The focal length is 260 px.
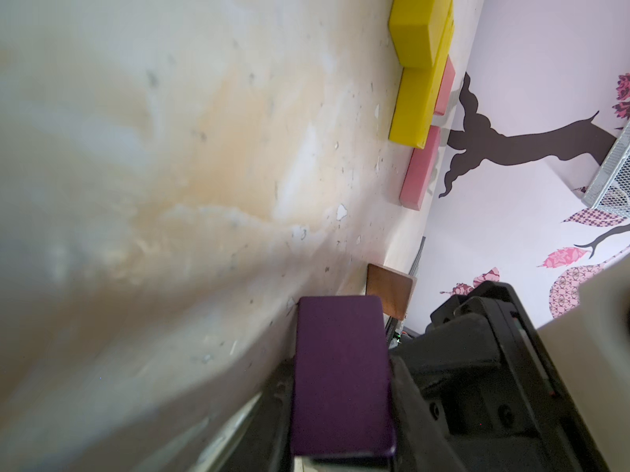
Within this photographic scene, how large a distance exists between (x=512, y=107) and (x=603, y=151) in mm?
166

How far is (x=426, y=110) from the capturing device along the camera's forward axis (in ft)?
0.414

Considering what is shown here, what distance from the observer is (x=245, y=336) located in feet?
0.237

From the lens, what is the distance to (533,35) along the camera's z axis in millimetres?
412

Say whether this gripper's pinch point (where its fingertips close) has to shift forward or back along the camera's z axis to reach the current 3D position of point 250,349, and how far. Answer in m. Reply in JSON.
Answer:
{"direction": "back", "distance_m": 0.020}

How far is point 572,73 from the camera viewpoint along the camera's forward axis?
40.4 cm

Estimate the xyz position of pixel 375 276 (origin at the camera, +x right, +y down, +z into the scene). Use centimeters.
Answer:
(4.2, 2.5, 17.8)

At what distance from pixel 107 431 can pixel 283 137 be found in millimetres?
58

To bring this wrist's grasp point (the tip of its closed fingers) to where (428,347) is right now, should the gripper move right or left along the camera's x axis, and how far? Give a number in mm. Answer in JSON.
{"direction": "right", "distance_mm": 40}

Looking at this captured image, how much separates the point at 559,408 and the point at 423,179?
14.8cm

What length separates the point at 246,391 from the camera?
81 mm

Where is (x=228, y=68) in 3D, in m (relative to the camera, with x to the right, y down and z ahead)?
(-0.014, -0.026, 0.044)

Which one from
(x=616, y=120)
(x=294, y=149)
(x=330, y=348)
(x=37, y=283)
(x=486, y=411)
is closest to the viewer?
(x=37, y=283)

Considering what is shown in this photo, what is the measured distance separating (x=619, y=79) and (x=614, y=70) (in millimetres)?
16

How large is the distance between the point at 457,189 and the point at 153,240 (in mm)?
638

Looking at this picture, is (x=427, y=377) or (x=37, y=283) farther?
(x=427, y=377)

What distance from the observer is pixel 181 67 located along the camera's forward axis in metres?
0.038

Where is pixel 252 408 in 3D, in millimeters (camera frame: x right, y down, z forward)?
(-16, 43, 73)

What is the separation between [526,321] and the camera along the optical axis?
115 mm

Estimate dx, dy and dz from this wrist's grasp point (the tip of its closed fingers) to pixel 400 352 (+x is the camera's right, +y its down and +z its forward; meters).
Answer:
(0.028, -0.001, 0.014)

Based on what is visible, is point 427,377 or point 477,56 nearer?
point 427,377

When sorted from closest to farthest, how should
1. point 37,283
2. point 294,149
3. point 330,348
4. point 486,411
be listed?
point 37,283, point 294,149, point 330,348, point 486,411

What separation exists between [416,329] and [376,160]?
2.436ft

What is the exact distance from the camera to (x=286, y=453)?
72mm

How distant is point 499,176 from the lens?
0.517 meters

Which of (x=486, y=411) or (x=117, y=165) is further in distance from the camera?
(x=486, y=411)

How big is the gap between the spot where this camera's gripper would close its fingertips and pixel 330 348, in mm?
17
